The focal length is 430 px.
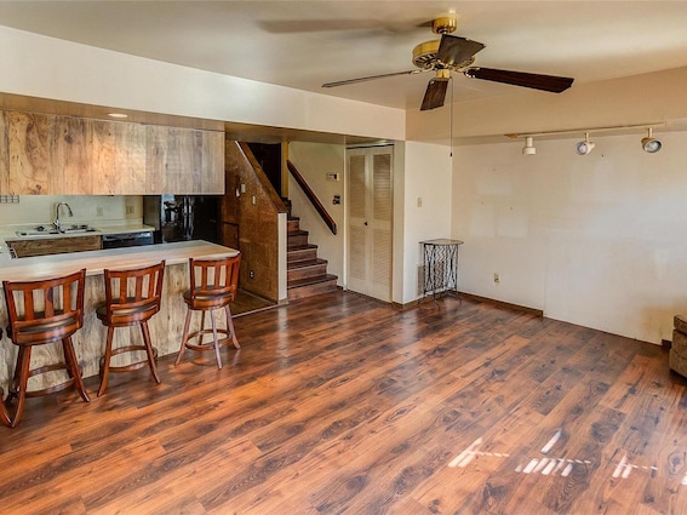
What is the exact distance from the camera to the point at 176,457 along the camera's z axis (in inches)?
97.3

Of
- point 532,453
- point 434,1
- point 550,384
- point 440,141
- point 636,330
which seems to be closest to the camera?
point 434,1

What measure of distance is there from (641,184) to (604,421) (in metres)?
2.50

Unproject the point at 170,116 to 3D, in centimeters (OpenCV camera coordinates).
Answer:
(-137, -111, 342)

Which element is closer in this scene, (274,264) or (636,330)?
(636,330)

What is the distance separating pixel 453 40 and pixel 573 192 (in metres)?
3.33

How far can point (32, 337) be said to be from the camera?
2.71m

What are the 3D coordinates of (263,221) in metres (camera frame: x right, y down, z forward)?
(-1.02, -0.46, 5.53)

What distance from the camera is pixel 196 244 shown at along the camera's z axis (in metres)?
4.44

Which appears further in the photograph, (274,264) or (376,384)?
(274,264)

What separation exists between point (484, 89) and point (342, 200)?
2.58m

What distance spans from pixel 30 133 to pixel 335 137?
280cm

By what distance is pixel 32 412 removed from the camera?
292 centimetres

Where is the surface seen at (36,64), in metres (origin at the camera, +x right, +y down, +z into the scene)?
(-1.93, -1.21, 2.75)

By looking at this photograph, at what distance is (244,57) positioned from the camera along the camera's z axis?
309 cm

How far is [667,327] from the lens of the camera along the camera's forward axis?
4144mm

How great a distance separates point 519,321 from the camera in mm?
4873

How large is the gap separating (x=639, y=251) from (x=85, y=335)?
16.6 ft

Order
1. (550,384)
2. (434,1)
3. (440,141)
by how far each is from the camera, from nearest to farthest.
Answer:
1. (434,1)
2. (550,384)
3. (440,141)

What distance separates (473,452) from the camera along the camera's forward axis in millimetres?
2526

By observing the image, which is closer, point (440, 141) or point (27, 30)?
point (27, 30)

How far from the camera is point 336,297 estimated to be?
5889mm

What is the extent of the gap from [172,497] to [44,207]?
4550mm
